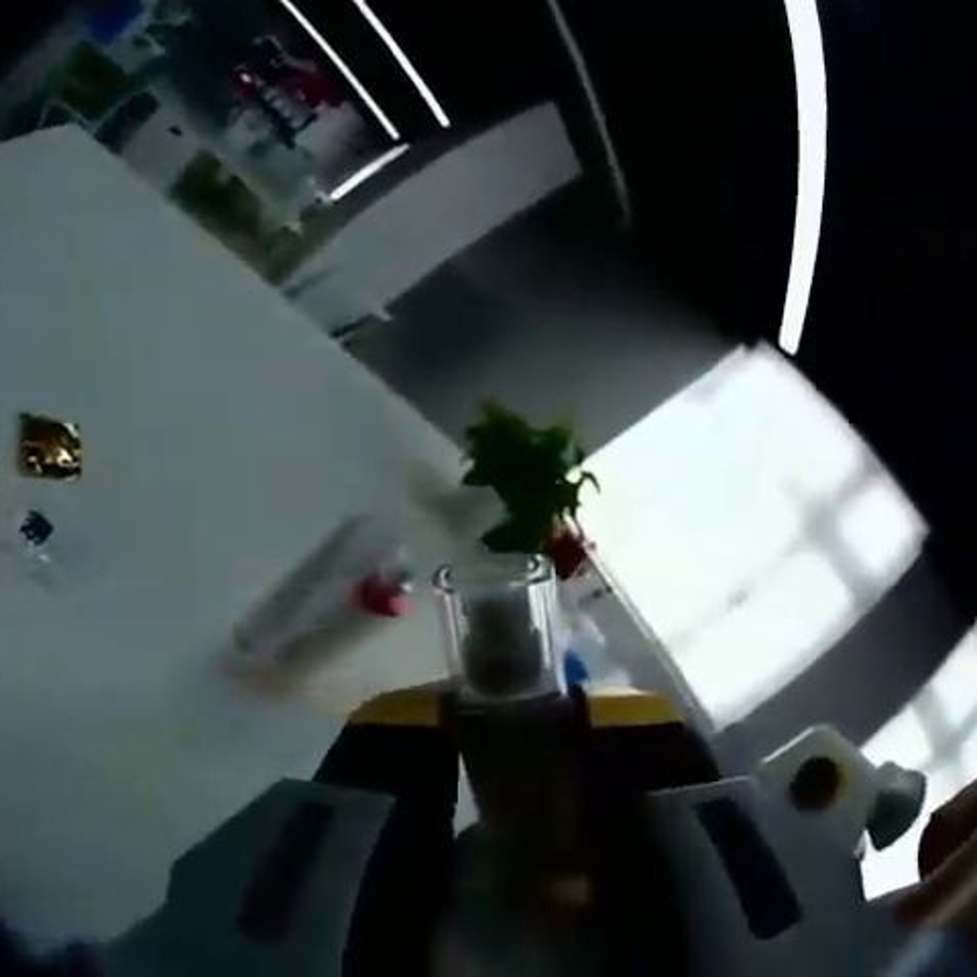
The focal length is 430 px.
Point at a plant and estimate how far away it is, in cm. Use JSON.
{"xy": [528, 463], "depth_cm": 105.5}
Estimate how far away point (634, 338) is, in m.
2.685
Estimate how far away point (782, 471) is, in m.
2.091
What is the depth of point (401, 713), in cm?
9.3
